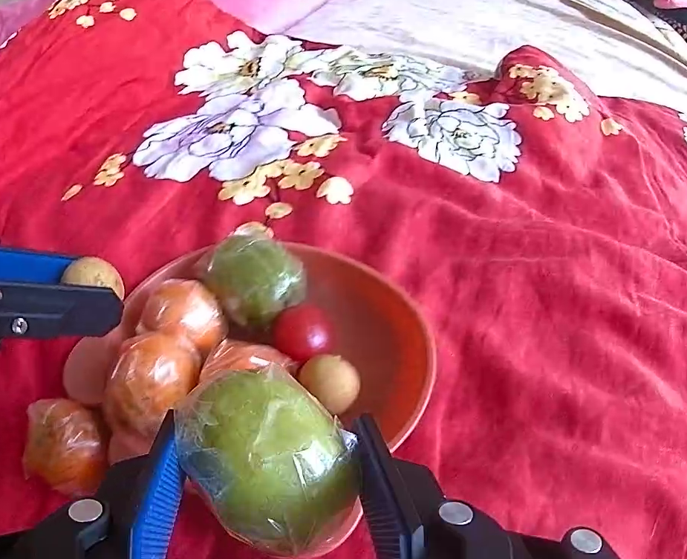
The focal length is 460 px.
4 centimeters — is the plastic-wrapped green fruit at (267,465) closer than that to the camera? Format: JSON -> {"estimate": false}
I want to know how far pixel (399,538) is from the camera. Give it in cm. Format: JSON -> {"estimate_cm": 7.1}
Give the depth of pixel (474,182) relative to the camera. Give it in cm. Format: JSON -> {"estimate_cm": 27.9}
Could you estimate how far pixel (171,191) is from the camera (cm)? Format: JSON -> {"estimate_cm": 28.8}
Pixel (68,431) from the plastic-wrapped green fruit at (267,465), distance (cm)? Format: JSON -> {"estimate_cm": 11.4}
